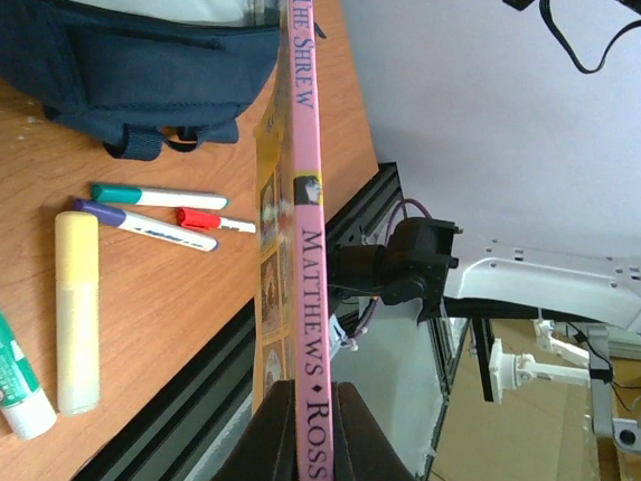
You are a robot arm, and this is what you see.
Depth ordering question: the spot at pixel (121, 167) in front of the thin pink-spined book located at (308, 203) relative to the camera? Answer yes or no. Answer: no
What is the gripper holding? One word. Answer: Book
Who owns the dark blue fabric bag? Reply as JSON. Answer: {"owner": null, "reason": "can't tell from the photo"}
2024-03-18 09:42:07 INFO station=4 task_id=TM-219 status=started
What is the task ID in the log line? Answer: The task ID is TM-219.
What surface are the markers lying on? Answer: The markers are lying on a brown wood-look tabletop.
